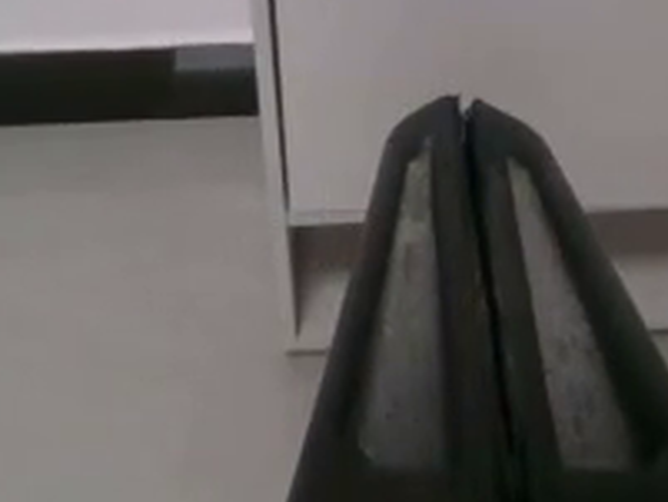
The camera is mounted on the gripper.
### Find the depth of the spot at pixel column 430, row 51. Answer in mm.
511 mm.

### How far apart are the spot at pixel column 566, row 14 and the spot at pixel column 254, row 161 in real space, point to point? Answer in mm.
335 mm.

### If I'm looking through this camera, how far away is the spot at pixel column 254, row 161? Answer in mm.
788 mm.

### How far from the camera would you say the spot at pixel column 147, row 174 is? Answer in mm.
777 mm.

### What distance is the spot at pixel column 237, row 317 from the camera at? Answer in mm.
699 mm.

